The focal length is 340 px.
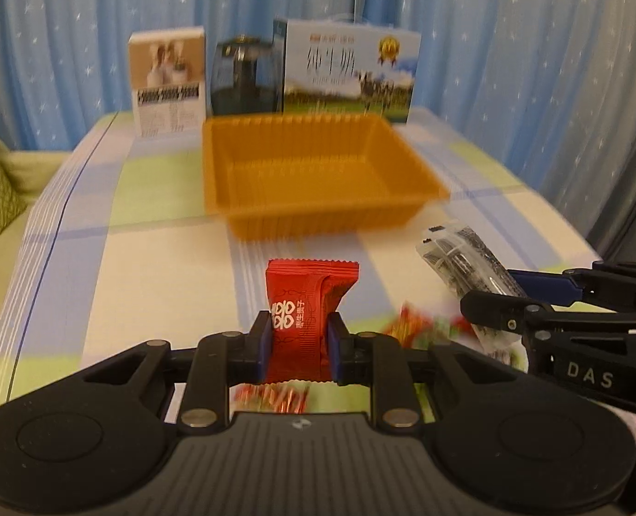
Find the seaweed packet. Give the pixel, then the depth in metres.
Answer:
(462,257), 0.192 metres

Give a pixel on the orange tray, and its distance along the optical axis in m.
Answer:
[313,174], 0.481 m

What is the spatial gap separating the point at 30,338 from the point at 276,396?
24.6 cm

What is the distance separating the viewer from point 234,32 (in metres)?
0.727

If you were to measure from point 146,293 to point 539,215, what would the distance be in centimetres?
57.9

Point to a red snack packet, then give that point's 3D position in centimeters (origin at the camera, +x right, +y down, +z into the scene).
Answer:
(310, 298), at (-0.3, 1.8, 14.8)

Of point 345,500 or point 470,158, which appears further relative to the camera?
point 470,158

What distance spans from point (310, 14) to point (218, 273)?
64.3 cm

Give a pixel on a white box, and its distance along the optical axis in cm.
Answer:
[168, 82], 49.2 cm

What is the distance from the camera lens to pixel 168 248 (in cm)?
35.4

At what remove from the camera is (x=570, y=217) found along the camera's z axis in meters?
1.024

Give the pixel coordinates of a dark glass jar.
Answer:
(243, 77)

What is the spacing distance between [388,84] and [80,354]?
2.208 ft

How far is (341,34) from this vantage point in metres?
0.525

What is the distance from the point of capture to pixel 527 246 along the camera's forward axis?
42.7 cm

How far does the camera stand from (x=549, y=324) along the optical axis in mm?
127

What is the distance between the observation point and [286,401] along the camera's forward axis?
0.237 metres

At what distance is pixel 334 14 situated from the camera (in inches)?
24.85

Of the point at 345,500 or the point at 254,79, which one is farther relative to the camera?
the point at 254,79

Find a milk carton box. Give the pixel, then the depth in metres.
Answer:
(348,73), 0.581 metres

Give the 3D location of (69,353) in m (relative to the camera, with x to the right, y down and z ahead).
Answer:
(-0.220, 0.091, 0.243)

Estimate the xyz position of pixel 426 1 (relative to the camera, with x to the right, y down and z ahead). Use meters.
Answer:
(0.282, -0.631, 0.650)

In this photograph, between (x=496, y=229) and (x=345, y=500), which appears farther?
(x=496, y=229)
